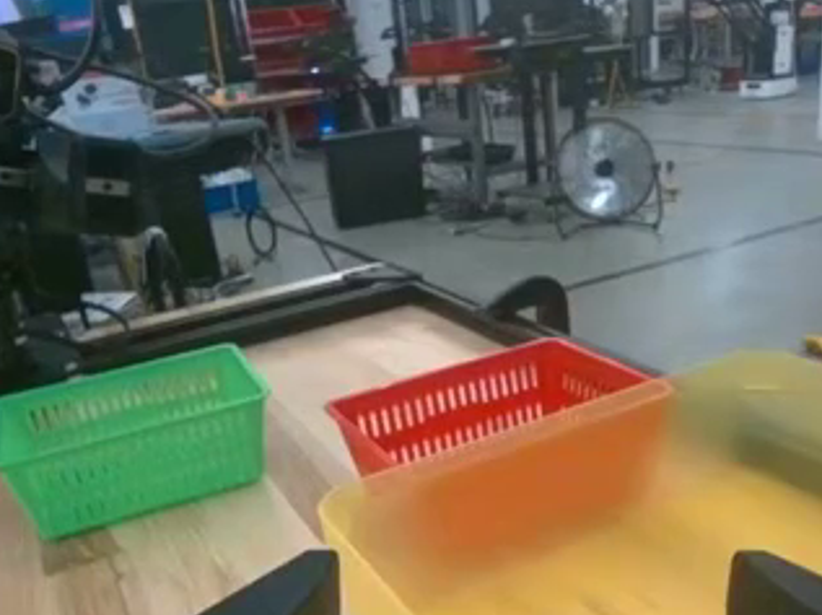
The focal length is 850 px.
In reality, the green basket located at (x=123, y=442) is 14cm wide.
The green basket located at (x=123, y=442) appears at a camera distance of 46cm.
